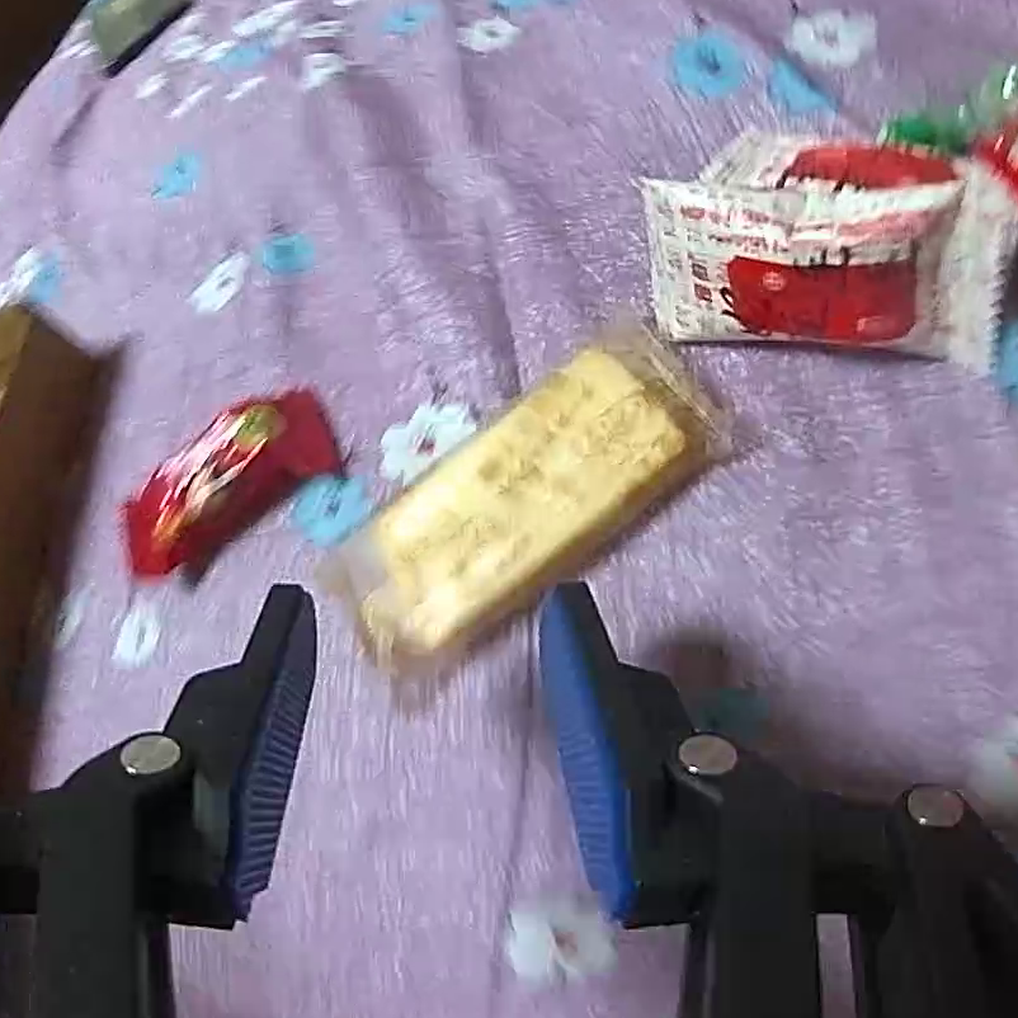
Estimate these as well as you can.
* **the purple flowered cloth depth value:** 23.1 cm
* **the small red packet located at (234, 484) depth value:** 19.1 cm
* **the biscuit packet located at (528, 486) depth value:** 15.5 cm
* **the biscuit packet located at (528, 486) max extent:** 8.9 cm
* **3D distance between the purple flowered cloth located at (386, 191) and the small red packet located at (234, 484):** 10.0 cm
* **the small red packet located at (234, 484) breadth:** 2.8 cm
